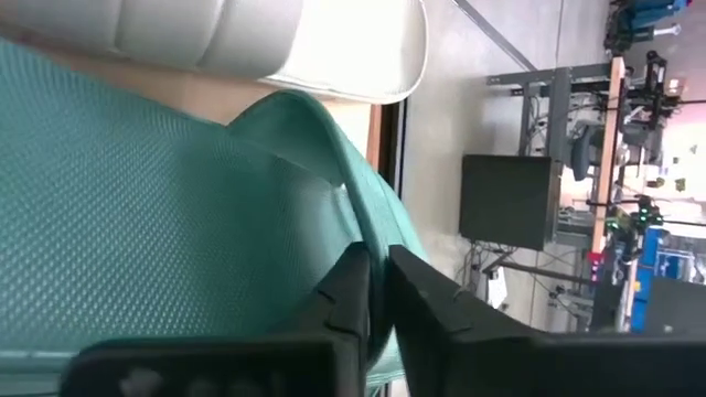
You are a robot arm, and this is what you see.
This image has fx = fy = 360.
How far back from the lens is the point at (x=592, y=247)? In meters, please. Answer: Looks like 2.432 meters.
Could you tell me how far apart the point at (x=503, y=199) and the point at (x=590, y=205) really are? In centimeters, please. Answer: Straight line: 65.7 centimeters.
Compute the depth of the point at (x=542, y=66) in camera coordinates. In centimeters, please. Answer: I'd say 360.8 centimeters.
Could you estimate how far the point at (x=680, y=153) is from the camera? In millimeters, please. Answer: Maybe 3898 millimeters.
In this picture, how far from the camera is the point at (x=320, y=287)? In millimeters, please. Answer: Around 76 millimeters.
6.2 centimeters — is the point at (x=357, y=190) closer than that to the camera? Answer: No
